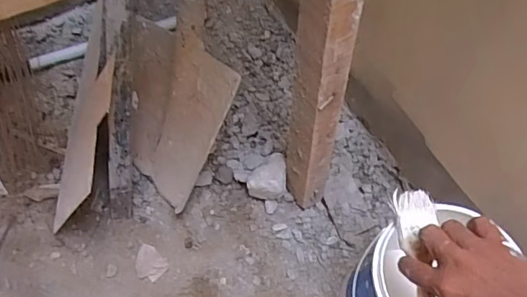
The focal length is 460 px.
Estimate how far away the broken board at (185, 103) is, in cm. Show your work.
Edge pixels: (176, 33), (176, 213)
Real size ≈ 28.0 cm
Apparent size = 213 - 33 = 180 px
Distance from the camera = focal length × real size / apparent size = 460 × 28.0 / 180 = 71.6 cm
